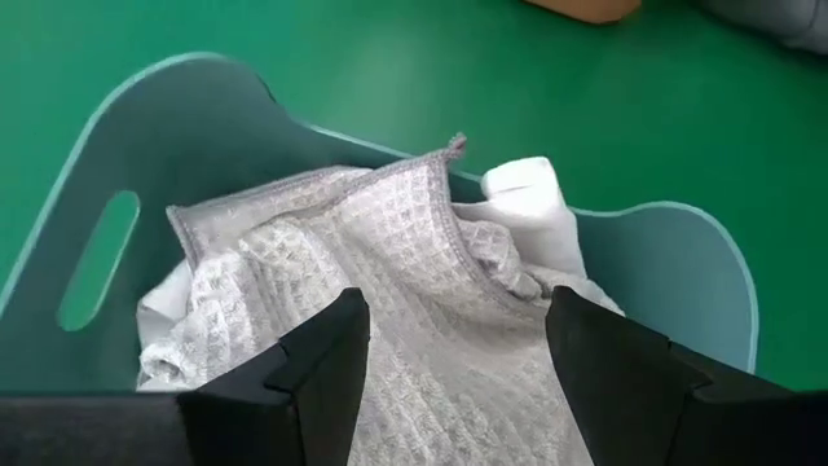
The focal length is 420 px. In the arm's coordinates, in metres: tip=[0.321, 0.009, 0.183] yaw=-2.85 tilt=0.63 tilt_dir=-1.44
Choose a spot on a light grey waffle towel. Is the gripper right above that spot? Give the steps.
Light grey waffle towel: pixel (387, 285)
Going straight down, the gripper lands at: (428, 325)
Error right in the image ≈ -0.016 m
Error up in the image ≈ 0.016 m
Image right, in the arm's axes = (cos(yaw), sin(yaw)) = (cos(-2.85), sin(-2.85)) = (-0.958, -0.287)
Image up, in the arm's axes = (-sin(yaw), cos(yaw)) = (0.287, -0.958)
Move = error right × image right + error up × image up = -0.016 × (-0.958, -0.287) + 0.016 × (0.287, -0.958) = (0.020, -0.011) m
Target = tip + move = (0.321, 0.009) + (0.020, -0.011) = (0.341, -0.002) m
Distance to move = √(0.020² + (-0.011)²) = 0.023 m
Lined up (within 0.02 m)? 0.023 ≥ 0.02, so no
